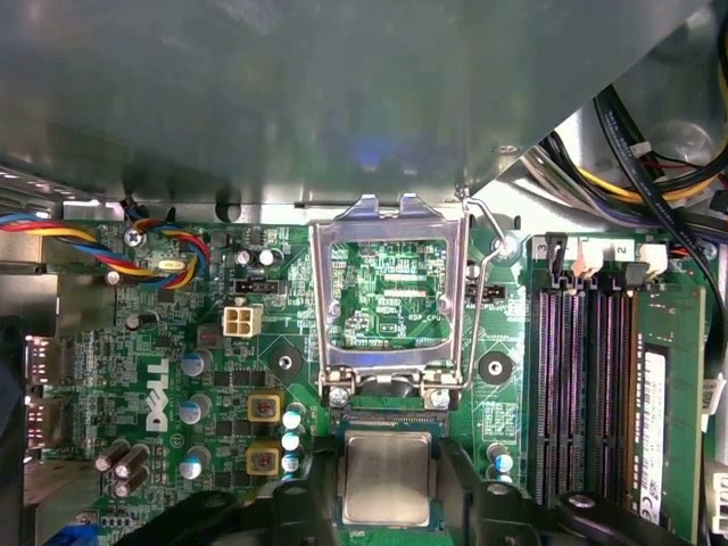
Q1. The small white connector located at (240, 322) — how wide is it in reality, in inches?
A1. 0.5

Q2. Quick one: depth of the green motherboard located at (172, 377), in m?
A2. 0.160

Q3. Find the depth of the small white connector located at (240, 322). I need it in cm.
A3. 14.9

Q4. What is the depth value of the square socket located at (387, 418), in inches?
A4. 6.1

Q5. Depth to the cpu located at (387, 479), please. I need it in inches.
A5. 5.9

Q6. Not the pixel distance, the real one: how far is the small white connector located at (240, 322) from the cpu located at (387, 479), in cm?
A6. 7.2

